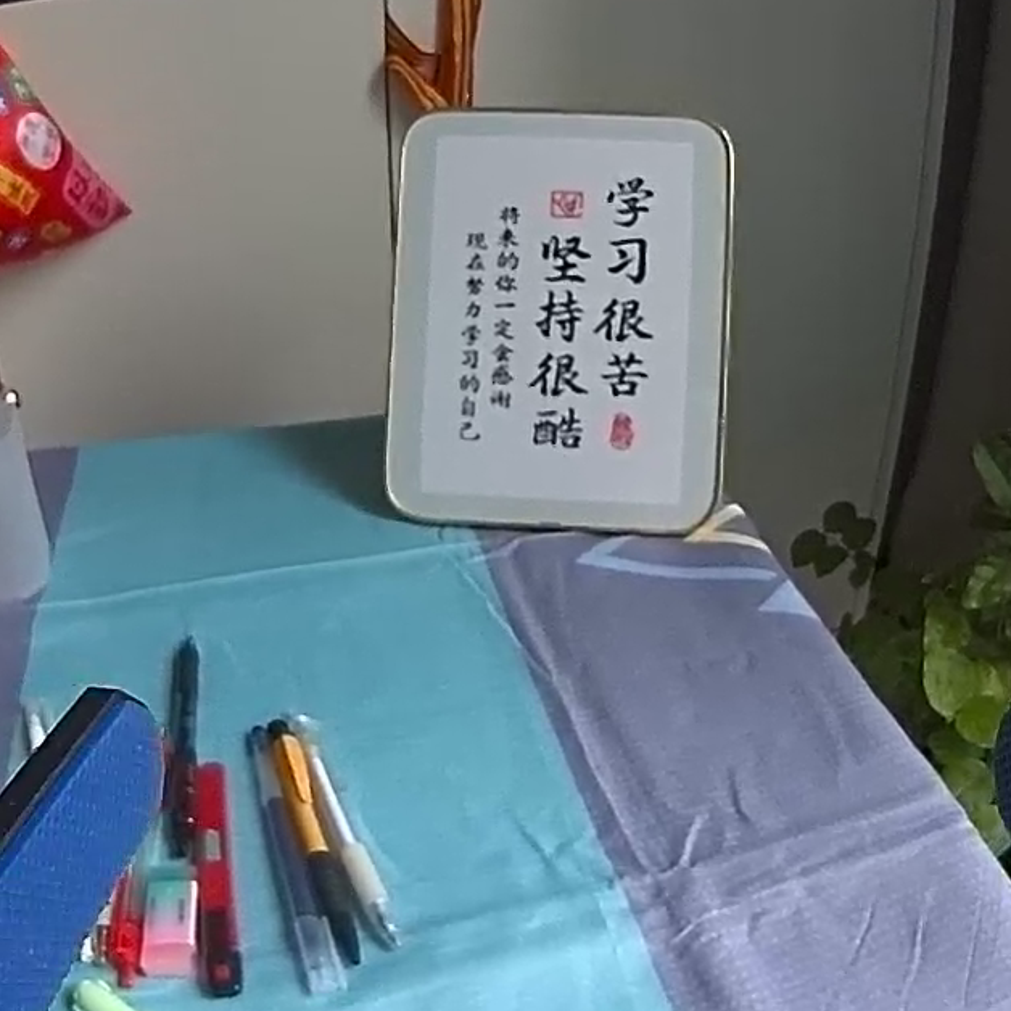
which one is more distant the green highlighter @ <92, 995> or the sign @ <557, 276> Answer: The sign.
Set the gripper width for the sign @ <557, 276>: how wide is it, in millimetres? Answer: 189 mm.
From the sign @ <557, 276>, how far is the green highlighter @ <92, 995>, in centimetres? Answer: 43.3 cm.
